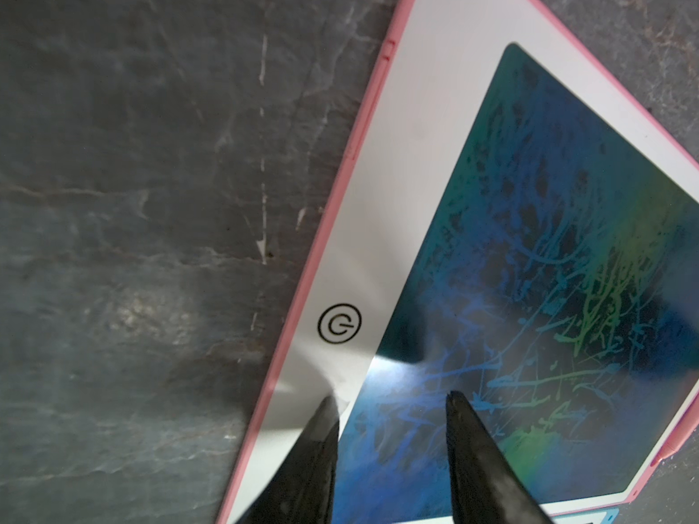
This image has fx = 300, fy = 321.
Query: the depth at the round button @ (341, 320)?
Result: Estimated at 8.9 cm.
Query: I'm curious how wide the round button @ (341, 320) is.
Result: About 1.3 cm.
